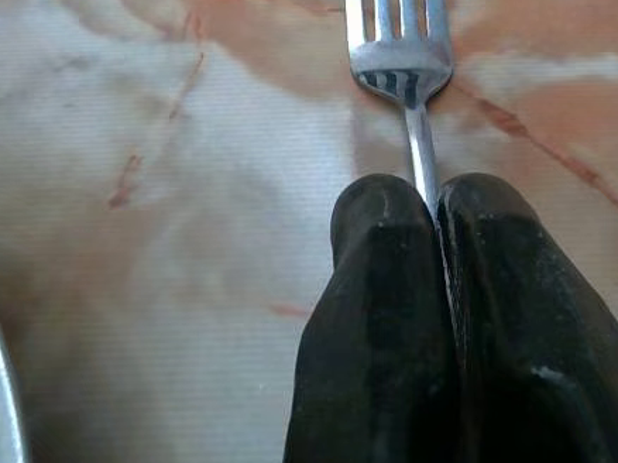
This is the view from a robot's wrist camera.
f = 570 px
Prompt: Which is closer to where the photo was taken from, the spot at column 264, row 417 or the metal fork at column 404, row 57?
Response: The spot at column 264, row 417.

Prompt: Which is closer to where the photo was taken from, the spot at column 566, row 271 or the spot at column 92, row 26?
Response: The spot at column 566, row 271.

Prompt: Which is closer to where the photo was taken from, the spot at column 278, row 260 or the spot at column 161, row 40?
Response: The spot at column 278, row 260.

Prompt: Give me the depth of the spot at column 41, row 79. Give it in centimeters.
Response: About 13.4 centimeters.

